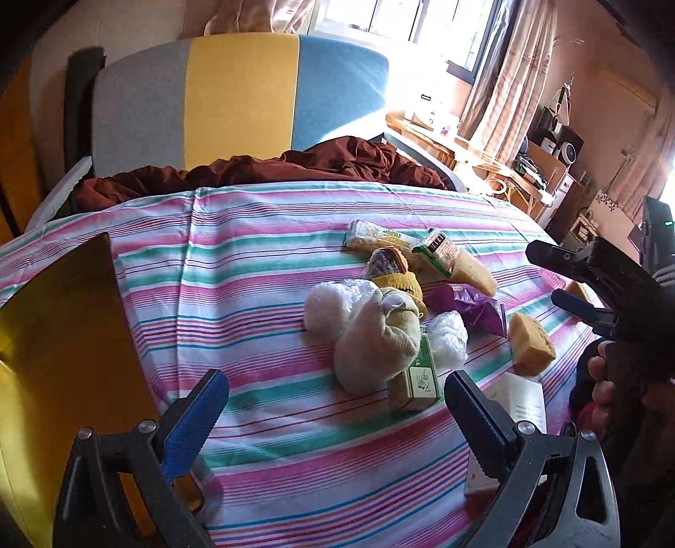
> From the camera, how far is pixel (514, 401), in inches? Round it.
~6 in
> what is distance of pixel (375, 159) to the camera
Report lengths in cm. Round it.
~62 cm
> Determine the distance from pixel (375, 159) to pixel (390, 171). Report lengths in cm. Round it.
~7 cm
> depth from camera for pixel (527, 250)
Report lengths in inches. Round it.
~6 in
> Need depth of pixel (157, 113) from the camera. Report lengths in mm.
~528 mm
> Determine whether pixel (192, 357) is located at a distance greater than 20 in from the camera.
no
